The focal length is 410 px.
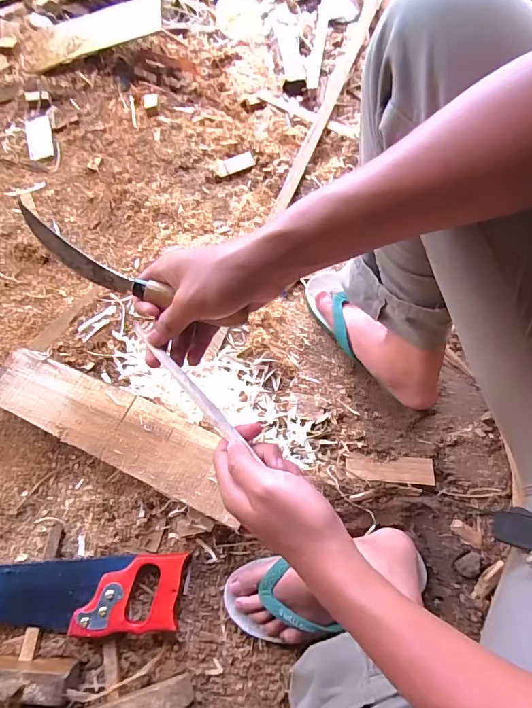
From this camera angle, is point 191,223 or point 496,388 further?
point 191,223

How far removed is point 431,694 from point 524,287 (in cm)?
31.0

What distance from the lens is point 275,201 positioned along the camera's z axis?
731 millimetres

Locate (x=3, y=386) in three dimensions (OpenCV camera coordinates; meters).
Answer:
(-0.365, 0.046, 0.572)

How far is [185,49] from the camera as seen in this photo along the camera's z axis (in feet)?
2.911

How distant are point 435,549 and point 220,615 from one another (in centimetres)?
30.6

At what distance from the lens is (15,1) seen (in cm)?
90.9

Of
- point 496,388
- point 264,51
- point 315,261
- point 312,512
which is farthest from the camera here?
point 264,51

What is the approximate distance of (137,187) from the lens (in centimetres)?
73.7

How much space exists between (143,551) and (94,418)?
0.192m

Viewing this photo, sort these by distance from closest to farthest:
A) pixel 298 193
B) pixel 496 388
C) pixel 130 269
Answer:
pixel 496 388
pixel 130 269
pixel 298 193

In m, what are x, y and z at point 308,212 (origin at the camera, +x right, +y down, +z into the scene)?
(0.031, -0.103, 0.300)

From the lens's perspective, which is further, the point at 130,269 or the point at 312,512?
the point at 130,269

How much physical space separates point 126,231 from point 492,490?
712 millimetres

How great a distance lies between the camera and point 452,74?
1.032 ft

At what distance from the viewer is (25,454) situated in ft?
1.960

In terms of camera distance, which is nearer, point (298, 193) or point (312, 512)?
point (312, 512)

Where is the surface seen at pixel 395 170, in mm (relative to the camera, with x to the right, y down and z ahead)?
(90, -127, 284)

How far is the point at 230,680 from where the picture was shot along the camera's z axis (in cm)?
52.1

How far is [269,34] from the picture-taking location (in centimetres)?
99.1

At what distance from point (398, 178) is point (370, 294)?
0.250 m

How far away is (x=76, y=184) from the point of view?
2.499ft

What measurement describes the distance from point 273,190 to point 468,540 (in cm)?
64.8
